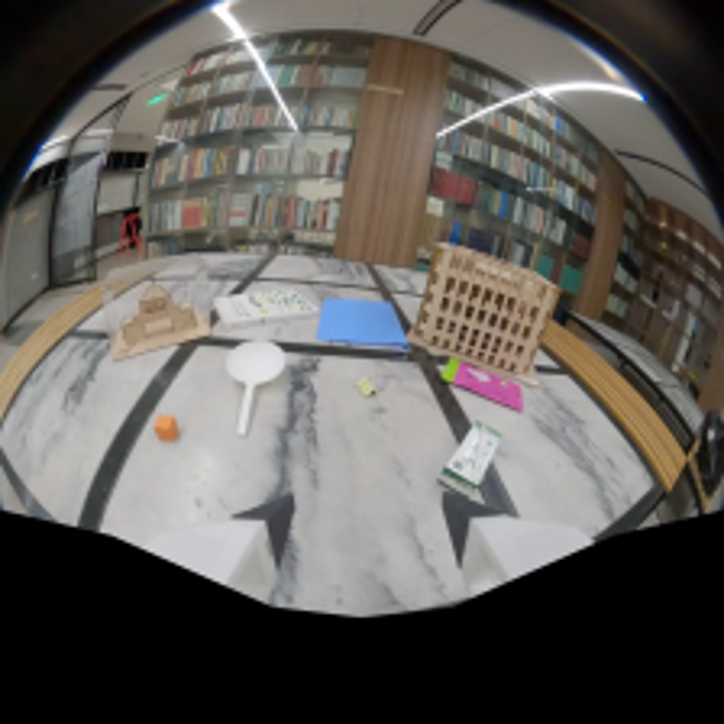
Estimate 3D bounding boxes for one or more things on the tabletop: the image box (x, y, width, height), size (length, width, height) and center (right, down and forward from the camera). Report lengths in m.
orange cube: [155, 414, 23, 29]; [0.037, 0.025, 0.028]; [-0.295, 0.104, 0.343] m
green and white packet: [440, 420, 61, 71]; [0.125, 0.056, 0.041]; [0.165, 0.152, 0.385] m

